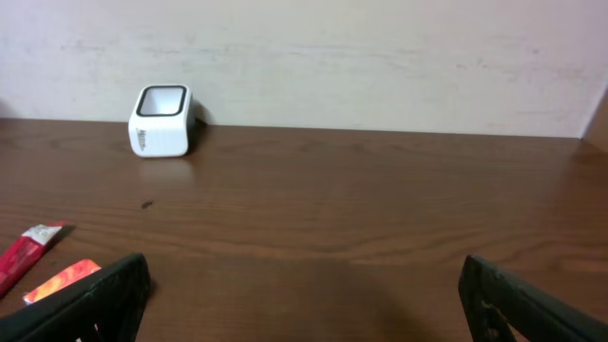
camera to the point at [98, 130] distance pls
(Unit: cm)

58.1 centimeters

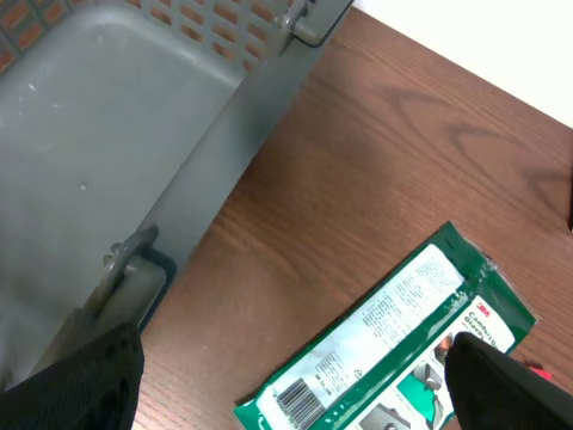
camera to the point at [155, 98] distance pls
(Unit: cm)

39.8 centimeters

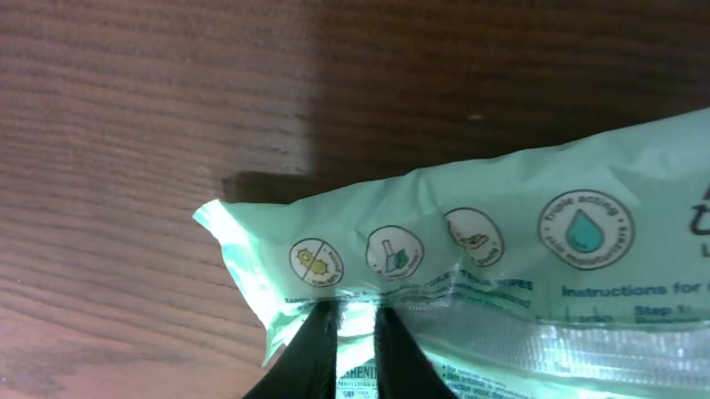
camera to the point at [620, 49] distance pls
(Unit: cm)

7.1 centimeters

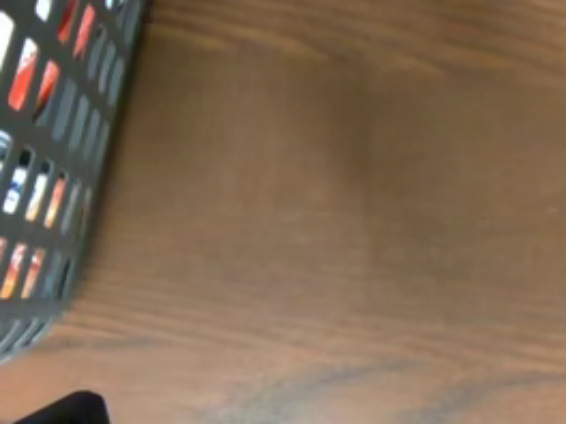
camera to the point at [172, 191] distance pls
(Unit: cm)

44.4 centimeters

